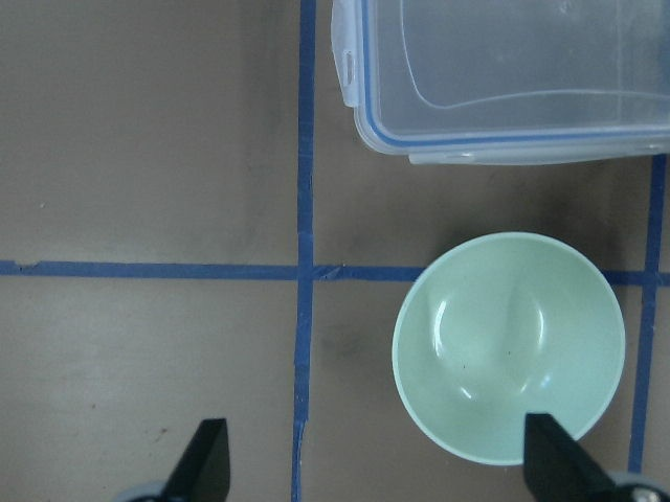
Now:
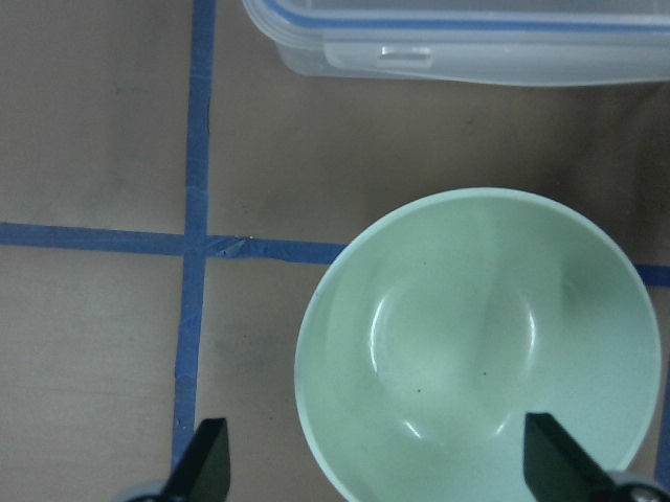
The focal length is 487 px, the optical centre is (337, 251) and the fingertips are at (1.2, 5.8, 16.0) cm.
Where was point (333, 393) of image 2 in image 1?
[411, 370]
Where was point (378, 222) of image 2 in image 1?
[438, 259]
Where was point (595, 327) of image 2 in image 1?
[583, 318]
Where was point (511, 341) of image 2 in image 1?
[527, 329]
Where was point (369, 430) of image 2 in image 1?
[433, 393]
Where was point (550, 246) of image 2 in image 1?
[551, 266]
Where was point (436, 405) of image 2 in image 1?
[476, 376]
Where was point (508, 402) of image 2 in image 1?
[526, 371]
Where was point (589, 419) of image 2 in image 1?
[581, 379]
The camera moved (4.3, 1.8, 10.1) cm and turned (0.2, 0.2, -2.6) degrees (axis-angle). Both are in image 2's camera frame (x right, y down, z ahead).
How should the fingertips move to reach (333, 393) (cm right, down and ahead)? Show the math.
Same point in image 1: (411, 370)
Lens distortion: small
Without the rotation = (411, 370) rotated by (-0.2, -0.2, 2.6) degrees = (404, 375)
Disparity in x = 404 - 333 = 71 px
Pixels from centre = 404 - 337 = 67 px
Depth = (focal length · move right - pixels from centre · move ahead) / disparity = (487 · 4.3 - 67 · 10.1) / 71 = (2094.1 - 676.7) / 71 = 1417.4 / 71 = 20.0 cm
Right of the camera = (x - centre x) · depth / focal length = (333 - 337) · 20.0 / 487 = -0.2 cm
Down from the camera = (y - centre y) · depth / focal length = (393 - 251) · 20.0 / 487 = 5.8 cm
From the fingertips = (right, down, depth) - fingertips = (-0.2, 5.8, 20.0) - (1.2, 5.8, 16.0) = (-1.4, 0.0, 4.0) cm
Between the fingers? no
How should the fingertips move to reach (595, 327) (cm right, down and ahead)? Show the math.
Same point in image 1: (583, 318)
Lens distortion: small
Without the rotation = (583, 318) rotated by (-0.2, -0.2, 2.6) degrees = (578, 331)
Disparity in x = 578 - 595 = -17 px
Pixels from centre = 578 - 337 = 241 px
Depth = (focal length · move right - pixels from centre · move ahead) / disparity = (487 · 4.3 - 241 · 10.1) / (-17) = (2094.1 - 2434.1) / (-17) = -340 / (-17) = 20.0 cm
Right of the camera = (x - centre x) · depth / focal length = (595 - 337) · 20.0 / 487 = 10.6 cm
Down from the camera = (y - centre y) · depth / focal length = (327 - 251) · 20.0 / 487 = 3.1 cm
From the fingertips = (right, down, depth) - fingertips = (10.6, 3.1, 20.0) - (1.2, 5.8, 16.0) = (9.4, -2.7, 4.0) cm
Between the fingers? no
